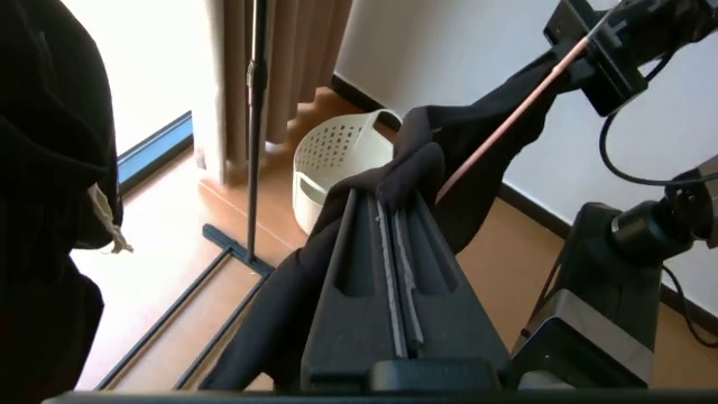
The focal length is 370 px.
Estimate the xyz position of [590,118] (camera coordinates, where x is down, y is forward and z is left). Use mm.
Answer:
(-305, 1304, -858)

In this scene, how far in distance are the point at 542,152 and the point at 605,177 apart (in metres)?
0.250

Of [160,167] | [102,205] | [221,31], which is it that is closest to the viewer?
[102,205]

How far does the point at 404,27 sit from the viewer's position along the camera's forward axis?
4.921ft

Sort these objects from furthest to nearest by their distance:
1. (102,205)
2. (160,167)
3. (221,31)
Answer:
(160,167) > (221,31) > (102,205)

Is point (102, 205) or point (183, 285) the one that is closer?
point (102, 205)

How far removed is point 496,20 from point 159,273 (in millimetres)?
1471

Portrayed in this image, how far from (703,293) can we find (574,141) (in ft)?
2.849

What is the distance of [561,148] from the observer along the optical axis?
1.430 m

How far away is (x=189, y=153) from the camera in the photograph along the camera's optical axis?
1.500m

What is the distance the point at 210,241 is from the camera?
131.7cm

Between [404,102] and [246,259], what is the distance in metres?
1.015

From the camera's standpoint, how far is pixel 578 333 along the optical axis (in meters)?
0.481

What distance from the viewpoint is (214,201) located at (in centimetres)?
141.5

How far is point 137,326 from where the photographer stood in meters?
1.108

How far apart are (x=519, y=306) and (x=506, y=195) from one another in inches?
20.46

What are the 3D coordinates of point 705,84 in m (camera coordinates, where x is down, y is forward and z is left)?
(-0.357, 1.085, -1.065)

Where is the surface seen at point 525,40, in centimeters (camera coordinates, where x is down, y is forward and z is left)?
(-57.6, 128.1, -60.9)

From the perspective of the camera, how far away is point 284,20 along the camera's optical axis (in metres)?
1.044

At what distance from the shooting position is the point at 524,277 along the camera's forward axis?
59.24 inches

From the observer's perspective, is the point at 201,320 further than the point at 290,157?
No

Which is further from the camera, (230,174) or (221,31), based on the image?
(230,174)

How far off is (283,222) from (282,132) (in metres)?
0.367
